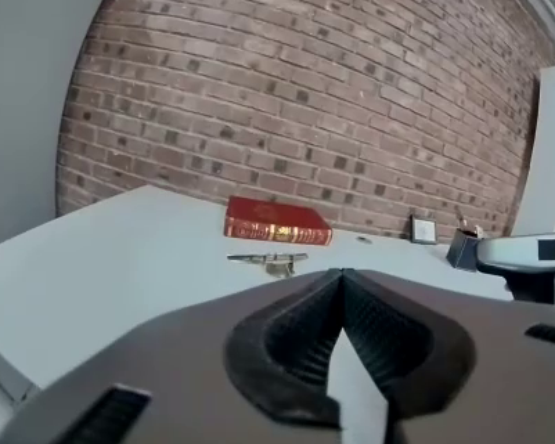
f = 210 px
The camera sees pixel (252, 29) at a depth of 487 mm.
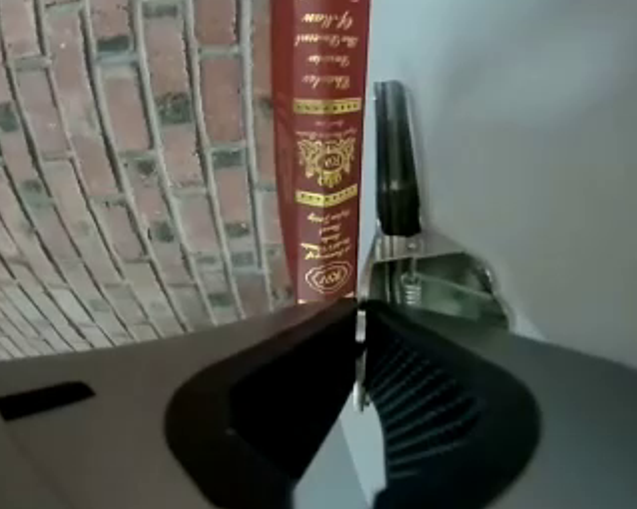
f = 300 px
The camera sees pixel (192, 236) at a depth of 446 mm.
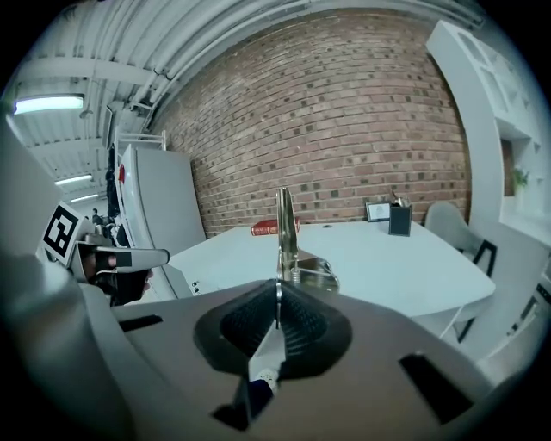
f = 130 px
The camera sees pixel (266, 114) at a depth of 727 mm.
